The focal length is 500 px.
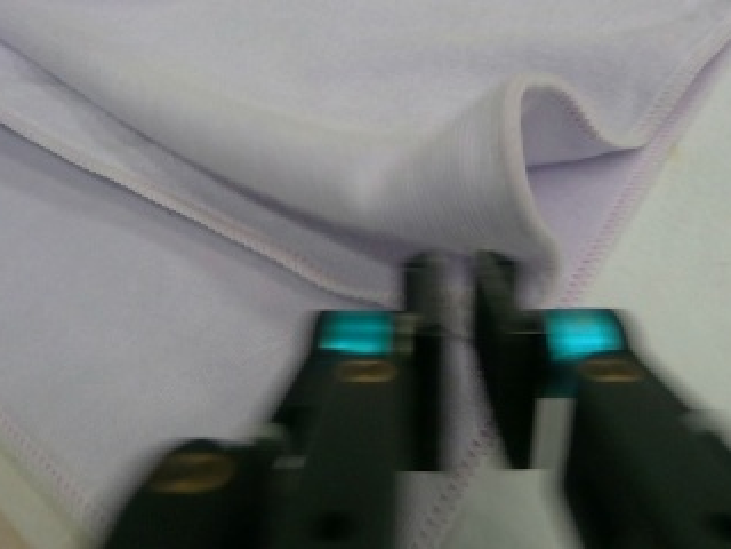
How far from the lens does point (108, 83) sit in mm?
183

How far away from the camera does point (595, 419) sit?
0.191 ft

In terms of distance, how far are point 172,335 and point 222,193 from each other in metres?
0.048

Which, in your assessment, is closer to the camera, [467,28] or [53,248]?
[53,248]

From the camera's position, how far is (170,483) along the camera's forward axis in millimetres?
53

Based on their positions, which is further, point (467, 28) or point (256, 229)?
point (467, 28)

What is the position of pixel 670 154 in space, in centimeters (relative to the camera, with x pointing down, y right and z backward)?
(-3.9, 10.0, -15.5)

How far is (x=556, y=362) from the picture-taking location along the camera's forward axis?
7.0 cm

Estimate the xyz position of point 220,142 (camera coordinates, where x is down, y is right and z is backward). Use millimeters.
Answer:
(-39, -43, -151)

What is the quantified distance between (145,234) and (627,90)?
0.571 ft

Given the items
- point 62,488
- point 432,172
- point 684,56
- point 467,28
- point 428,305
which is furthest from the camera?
point 467,28

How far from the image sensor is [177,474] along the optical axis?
0.176 feet

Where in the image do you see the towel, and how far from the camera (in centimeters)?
[263, 138], 14.1 centimeters

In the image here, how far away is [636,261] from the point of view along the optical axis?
135mm

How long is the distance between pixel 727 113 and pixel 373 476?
184 mm

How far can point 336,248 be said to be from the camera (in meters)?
0.140

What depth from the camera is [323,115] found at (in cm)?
19.0

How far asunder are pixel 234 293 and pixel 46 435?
59 millimetres
